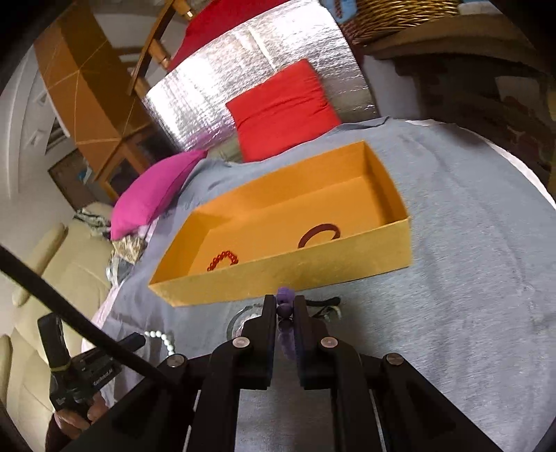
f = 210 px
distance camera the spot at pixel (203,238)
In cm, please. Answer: 43.9 centimeters
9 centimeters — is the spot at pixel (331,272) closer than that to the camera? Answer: Nope
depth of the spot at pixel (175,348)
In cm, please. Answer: 25.8 centimeters
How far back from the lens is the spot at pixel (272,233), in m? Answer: 0.324 meters
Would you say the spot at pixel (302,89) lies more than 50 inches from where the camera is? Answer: Nope
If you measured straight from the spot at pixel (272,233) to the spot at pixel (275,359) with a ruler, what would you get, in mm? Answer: 189 millimeters
